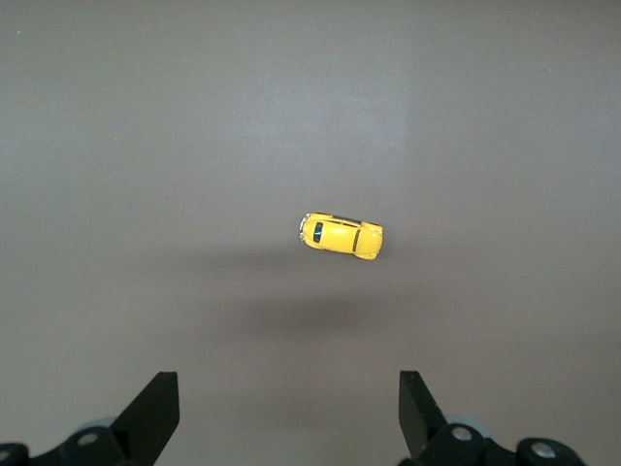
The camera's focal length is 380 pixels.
Tell me the distance from the camera to the car seen at (339, 234). (Unit: inches) Answer in a sentence.
Answer:
The distance between the lens and the car seen at (339, 234) is 18.6 inches.
What is the distance between the camera and the point at (407, 120)? (Unit: inches) Tell me briefly.
Answer:
The scene depth at the point at (407, 120) is 19.2 inches.
How far does the camera sit from the point at (308, 444)? (Unit: inches) Answer in a sentence.
Answer:
From the lens, the point at (308, 444) is about 21.9 inches away.
The point at (63, 88) is how far from the camera? (Unit: inches) Answer in a sentence.
Answer:
Measured from the camera, the point at (63, 88) is 19.0 inches away.
